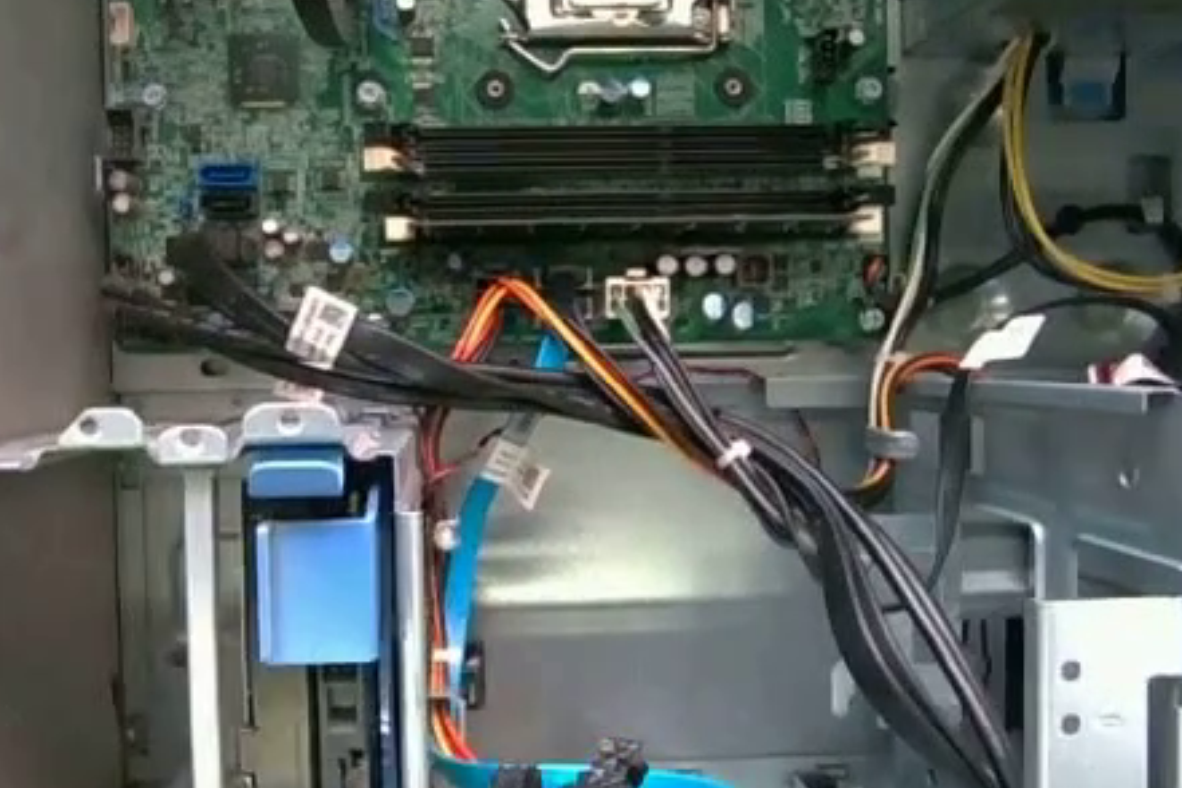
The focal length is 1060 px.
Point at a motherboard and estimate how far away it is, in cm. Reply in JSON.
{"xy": [473, 9], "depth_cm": 32.8}
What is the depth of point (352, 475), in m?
0.201
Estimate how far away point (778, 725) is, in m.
0.359
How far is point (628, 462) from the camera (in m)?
0.354
